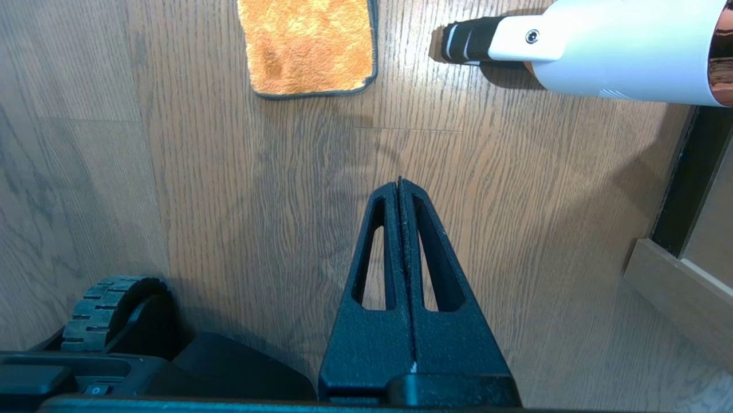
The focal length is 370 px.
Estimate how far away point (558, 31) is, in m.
0.262
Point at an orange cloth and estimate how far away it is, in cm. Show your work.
Location: (306, 35)
Edges: (246, 47), (374, 47)
Apparent span = 374 - 246 = 128 px
Physical span ~ 13.9 cm
Depth = focal length * physical span / apparent span = 370 * 13.9 / 128 = 40.2 cm
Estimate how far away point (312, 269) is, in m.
0.497
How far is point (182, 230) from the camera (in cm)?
48.5
